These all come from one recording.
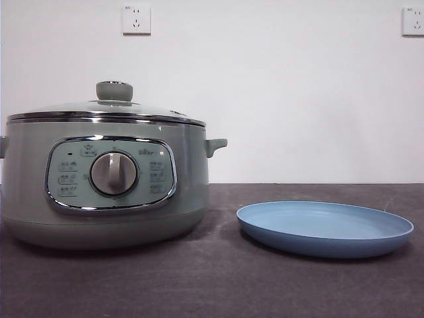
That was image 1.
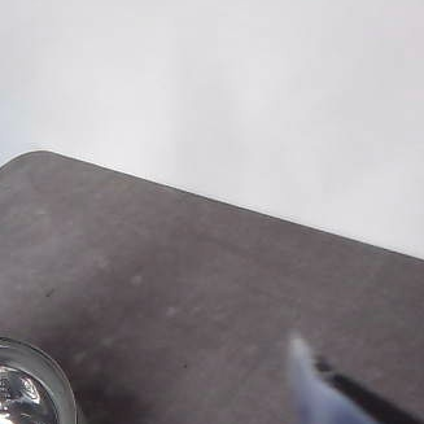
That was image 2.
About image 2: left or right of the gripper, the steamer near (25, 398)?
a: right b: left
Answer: b: left
